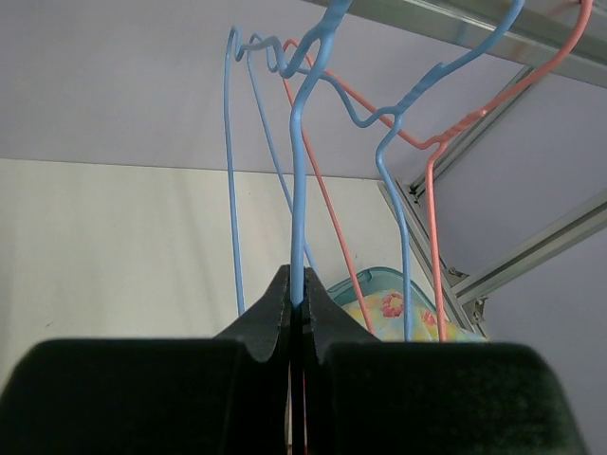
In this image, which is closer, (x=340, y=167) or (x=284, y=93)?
(x=284, y=93)

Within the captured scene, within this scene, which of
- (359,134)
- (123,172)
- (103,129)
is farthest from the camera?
(359,134)

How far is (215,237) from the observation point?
622 millimetres

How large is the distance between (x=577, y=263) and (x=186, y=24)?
0.721 m

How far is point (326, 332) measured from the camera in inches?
3.30

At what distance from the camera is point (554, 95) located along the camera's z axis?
0.678 meters

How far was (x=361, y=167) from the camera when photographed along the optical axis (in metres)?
0.842

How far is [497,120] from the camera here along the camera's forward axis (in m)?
0.779

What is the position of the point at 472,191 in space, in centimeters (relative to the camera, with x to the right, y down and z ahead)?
(38.4, -9.1, 84.2)

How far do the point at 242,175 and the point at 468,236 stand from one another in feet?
1.754

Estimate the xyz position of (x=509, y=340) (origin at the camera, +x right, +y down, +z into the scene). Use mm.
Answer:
(420, 225, 751)

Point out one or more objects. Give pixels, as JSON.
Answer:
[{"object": "bare blue hanger", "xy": [297, 190]}]

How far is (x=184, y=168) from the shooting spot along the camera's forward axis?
0.675 m

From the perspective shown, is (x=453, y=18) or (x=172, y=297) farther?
(x=172, y=297)

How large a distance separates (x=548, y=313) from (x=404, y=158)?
0.431 metres

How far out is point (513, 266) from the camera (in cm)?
62.0

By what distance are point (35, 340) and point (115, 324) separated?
8.6cm

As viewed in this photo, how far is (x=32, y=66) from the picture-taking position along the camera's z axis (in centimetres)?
44.7
